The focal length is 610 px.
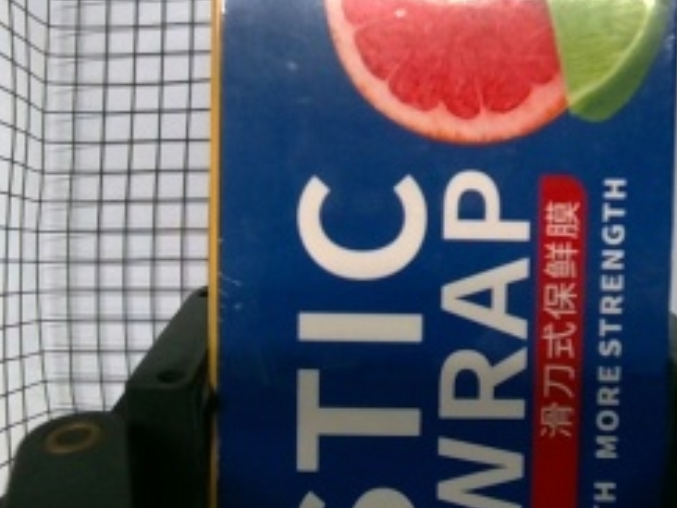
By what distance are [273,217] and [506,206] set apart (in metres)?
0.023

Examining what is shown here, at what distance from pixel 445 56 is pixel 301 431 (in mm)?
40

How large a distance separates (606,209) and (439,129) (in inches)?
0.73

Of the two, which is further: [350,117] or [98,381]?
[98,381]

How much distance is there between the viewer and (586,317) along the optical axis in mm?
60

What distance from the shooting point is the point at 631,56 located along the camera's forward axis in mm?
60

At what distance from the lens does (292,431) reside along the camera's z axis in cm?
6.1

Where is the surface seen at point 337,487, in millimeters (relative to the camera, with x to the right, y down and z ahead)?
(0, 24, 61)

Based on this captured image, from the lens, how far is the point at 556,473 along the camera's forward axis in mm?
60

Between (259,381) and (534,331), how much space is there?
0.093 feet

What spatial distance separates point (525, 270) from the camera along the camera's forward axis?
6.0cm

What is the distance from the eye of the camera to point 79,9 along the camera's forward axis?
28.2cm

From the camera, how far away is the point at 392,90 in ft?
0.199

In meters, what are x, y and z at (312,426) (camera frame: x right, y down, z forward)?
(-0.003, 0.018, 0.061)

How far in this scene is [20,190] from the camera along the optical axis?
0.922 feet

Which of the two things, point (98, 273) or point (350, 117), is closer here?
point (350, 117)

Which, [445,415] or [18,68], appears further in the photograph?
[18,68]

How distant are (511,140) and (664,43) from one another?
0.018m

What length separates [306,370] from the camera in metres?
0.061

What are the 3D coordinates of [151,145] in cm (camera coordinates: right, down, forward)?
(-8.3, -4.8, 27.2)

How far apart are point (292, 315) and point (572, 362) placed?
0.029m
